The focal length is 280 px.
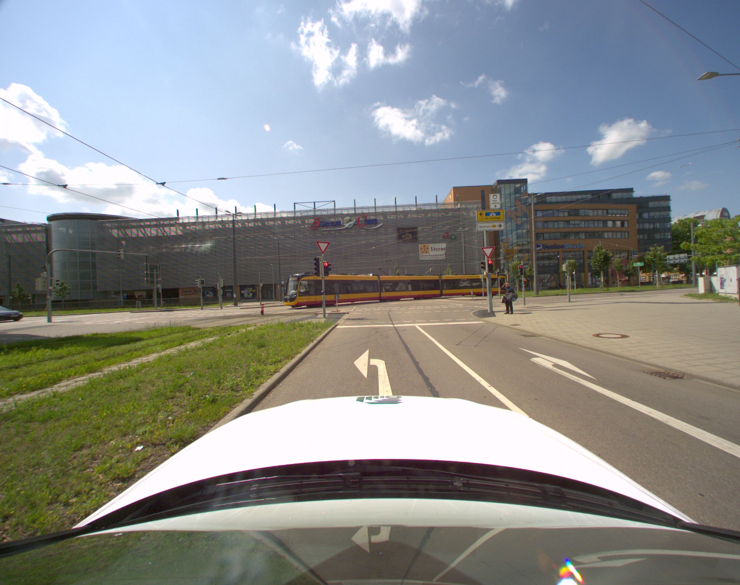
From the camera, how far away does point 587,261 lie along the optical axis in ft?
252

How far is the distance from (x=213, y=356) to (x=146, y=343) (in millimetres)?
4067

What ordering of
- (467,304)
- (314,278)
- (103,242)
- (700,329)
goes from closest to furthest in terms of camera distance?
(700,329) → (467,304) → (314,278) → (103,242)

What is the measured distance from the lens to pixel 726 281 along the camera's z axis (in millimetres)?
15608

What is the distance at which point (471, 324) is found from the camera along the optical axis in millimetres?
12100

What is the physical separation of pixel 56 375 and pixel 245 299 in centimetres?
7426

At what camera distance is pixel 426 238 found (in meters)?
71.2

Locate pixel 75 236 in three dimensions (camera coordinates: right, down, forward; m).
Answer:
(-80.15, -14.20, 74.03)

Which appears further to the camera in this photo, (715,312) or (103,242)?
(103,242)

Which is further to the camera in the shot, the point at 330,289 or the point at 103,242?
the point at 103,242

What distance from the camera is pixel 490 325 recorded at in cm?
1158

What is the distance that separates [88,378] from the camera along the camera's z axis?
5152 mm

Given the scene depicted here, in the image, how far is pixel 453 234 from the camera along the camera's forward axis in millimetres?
70936

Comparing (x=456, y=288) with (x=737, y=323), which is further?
(x=456, y=288)

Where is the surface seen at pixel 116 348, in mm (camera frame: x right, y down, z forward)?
(-7375, 1626, 7882)

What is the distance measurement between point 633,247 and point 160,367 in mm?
108863

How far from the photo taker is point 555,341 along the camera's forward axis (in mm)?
7817

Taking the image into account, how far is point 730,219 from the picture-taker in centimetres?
1996

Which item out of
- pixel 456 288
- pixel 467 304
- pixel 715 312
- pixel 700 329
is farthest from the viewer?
pixel 456 288

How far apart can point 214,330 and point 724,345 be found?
15229 millimetres

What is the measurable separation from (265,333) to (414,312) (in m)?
11.8

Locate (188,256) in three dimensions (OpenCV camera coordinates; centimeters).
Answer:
(-4954, -907, 7350)

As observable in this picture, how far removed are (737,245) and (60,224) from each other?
12219 cm
